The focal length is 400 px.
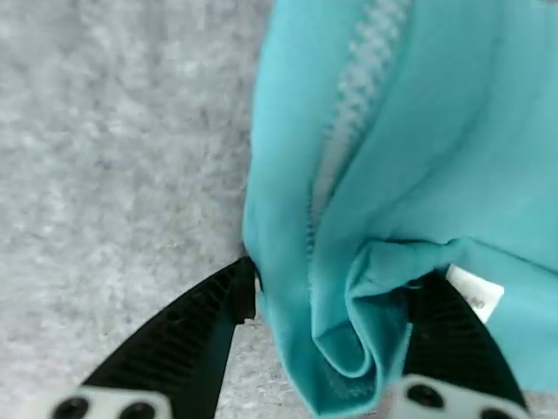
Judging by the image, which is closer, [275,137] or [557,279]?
[275,137]

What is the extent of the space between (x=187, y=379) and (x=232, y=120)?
0.055 metres

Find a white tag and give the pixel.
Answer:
(471,294)

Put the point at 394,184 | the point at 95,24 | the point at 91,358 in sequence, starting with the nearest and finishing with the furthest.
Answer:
the point at 95,24, the point at 394,184, the point at 91,358

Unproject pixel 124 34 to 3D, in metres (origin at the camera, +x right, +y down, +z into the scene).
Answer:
(-0.028, -0.031, 0.071)

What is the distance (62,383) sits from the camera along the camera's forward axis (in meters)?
0.176

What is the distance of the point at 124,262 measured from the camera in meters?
0.117

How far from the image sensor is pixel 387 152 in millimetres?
89

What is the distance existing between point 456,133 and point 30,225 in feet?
0.347

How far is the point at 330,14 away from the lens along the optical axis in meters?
0.069

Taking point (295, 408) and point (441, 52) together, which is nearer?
point (441, 52)

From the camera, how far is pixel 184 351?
0.090 m

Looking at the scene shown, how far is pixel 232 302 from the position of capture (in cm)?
11.4

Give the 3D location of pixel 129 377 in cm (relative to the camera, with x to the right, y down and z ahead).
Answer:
(-3.1, 3.4, 8.2)

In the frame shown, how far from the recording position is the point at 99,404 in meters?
0.071

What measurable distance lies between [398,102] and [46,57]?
0.068 m

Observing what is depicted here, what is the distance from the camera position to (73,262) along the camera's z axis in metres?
0.116

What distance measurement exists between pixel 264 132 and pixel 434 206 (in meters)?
0.045
